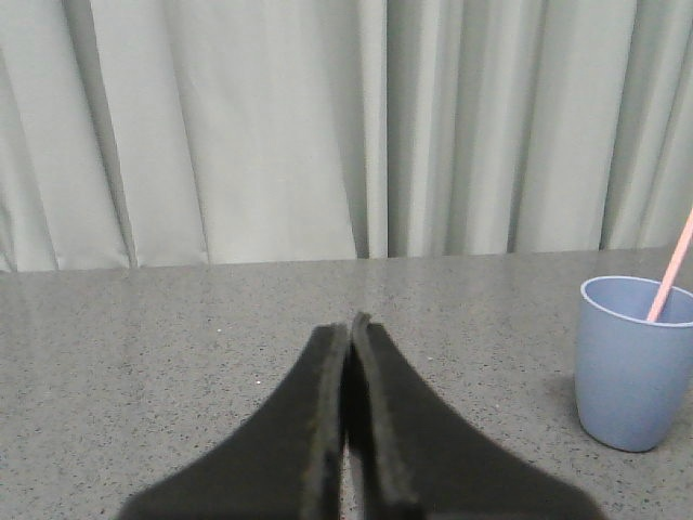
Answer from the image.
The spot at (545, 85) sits 705 mm from the camera.
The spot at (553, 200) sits 743 mm from the camera.
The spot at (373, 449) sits 77 mm from the camera.
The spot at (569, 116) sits 700 mm from the camera.
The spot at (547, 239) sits 765 mm from the camera.
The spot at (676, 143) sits 735 mm from the camera.
